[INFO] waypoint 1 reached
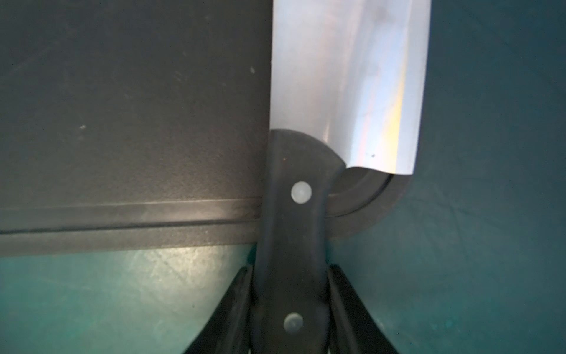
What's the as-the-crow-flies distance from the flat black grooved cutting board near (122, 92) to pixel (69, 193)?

about 4.9 cm

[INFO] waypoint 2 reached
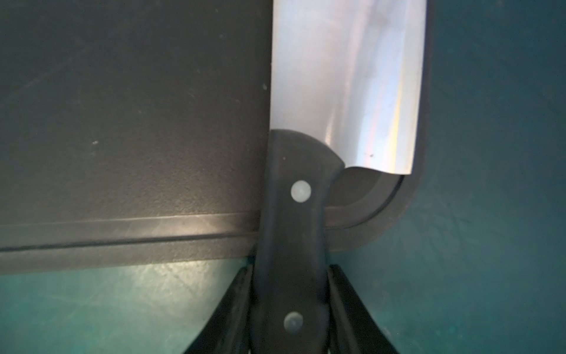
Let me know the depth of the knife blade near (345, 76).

about 8.4 cm

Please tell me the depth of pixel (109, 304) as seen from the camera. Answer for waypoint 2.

about 9.3 cm

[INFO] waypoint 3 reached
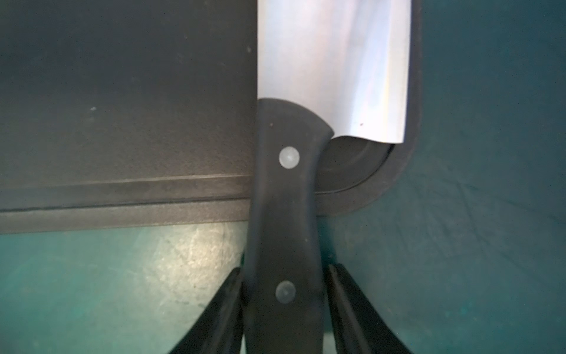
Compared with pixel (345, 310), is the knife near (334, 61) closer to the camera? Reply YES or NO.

NO

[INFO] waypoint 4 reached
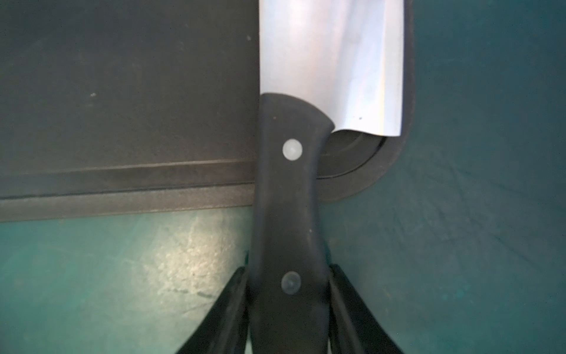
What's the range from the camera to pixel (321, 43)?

about 8.5 cm

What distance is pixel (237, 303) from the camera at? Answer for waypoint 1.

about 6.6 cm

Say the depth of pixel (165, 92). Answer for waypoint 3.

about 9.3 cm

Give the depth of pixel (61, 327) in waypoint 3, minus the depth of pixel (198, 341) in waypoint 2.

4.8 cm

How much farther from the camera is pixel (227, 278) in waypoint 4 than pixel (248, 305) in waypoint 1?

2.3 cm

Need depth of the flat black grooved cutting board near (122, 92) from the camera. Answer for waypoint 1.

about 8.6 cm

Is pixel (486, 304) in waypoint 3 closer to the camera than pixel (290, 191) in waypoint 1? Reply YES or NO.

NO

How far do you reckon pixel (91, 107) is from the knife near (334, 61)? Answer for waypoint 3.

about 11.5 cm

